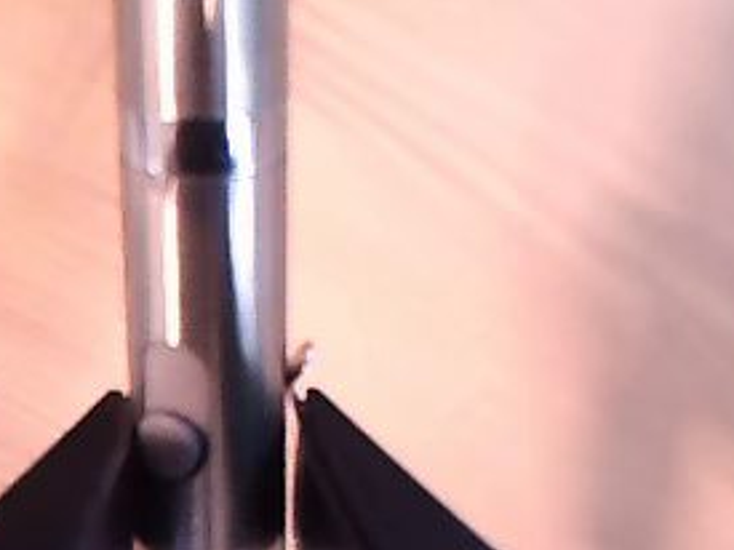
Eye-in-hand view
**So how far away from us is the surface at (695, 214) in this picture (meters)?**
About 0.225 m

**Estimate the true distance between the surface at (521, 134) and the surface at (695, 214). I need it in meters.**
About 0.033 m

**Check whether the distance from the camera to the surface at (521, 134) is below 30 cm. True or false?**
True

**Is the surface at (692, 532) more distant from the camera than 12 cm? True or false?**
True

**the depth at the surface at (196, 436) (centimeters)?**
About 12.2 cm

